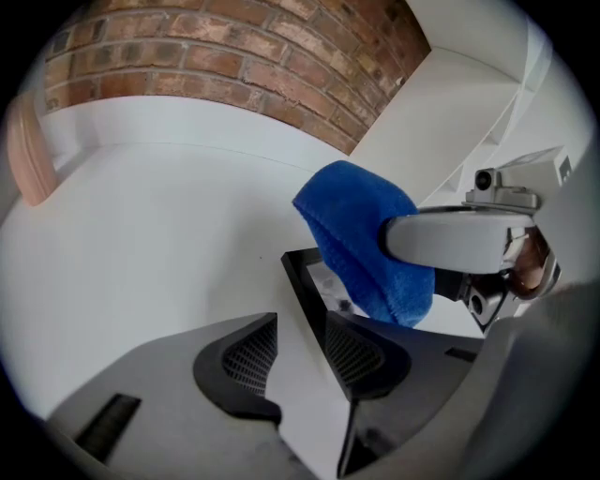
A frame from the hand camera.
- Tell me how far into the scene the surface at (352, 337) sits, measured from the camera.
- 6.4 cm
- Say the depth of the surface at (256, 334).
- 6.8 cm
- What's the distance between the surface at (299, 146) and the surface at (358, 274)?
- 31.0 cm
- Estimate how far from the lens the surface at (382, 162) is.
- 28.2 cm
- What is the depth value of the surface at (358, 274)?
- 7.5 cm
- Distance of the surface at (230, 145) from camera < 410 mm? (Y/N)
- Y
